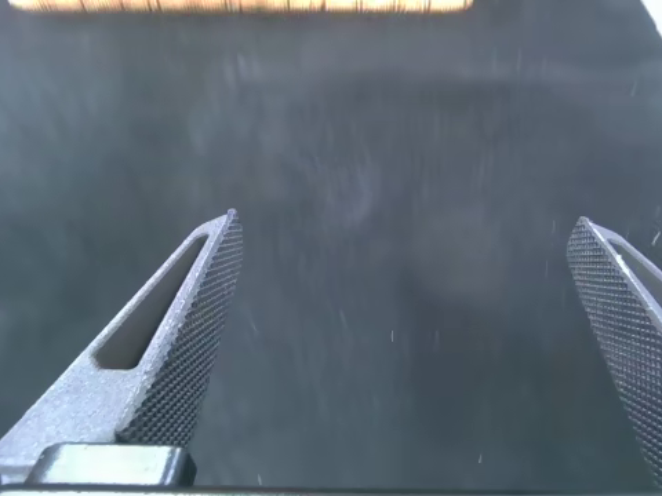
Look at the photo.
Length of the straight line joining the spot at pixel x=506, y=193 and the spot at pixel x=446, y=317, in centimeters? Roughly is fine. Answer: 9 cm
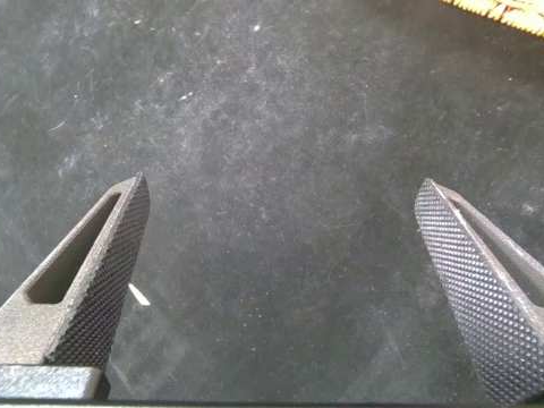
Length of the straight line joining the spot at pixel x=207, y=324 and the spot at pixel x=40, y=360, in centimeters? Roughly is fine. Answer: 16 cm
